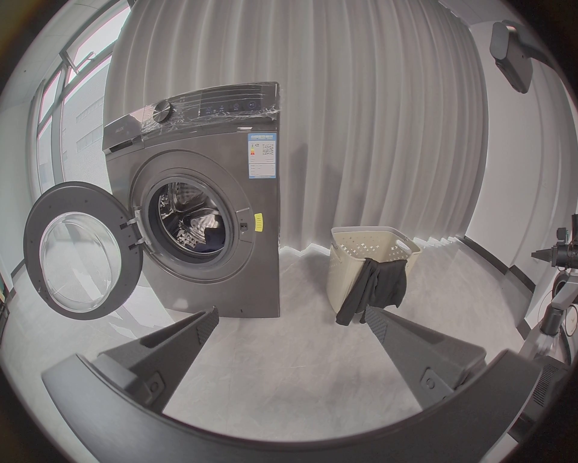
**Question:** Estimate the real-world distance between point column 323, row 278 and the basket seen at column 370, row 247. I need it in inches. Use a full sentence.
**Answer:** Taking depth into account, point column 323, row 278 and the basket seen at column 370, row 247 are 13.1 inches apart.

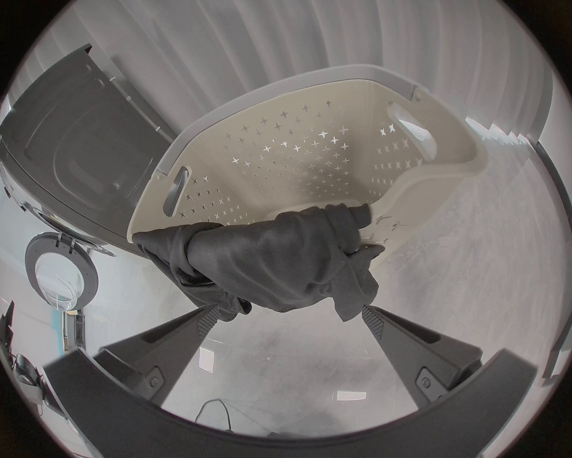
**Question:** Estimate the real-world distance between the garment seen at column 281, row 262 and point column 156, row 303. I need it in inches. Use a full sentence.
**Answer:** Taking depth into account, the garment seen at column 281, row 262 and point column 156, row 303 are 32.0 inches apart.

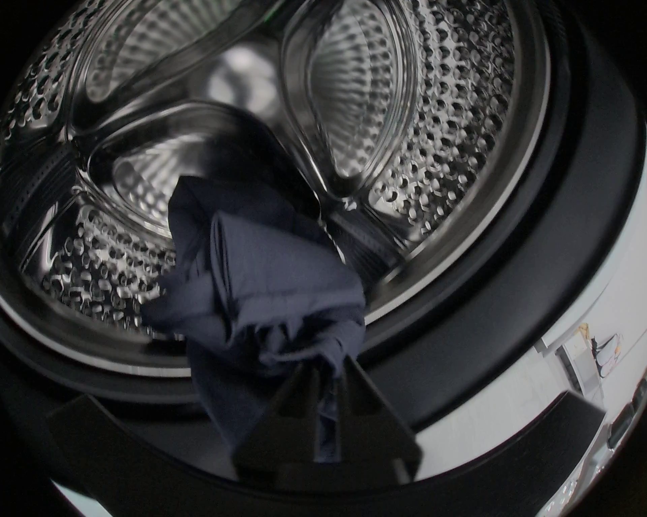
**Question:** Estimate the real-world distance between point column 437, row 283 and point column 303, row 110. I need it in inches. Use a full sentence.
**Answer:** Taking depth into account, point column 437, row 283 and point column 303, row 110 are 9.2 inches apart.

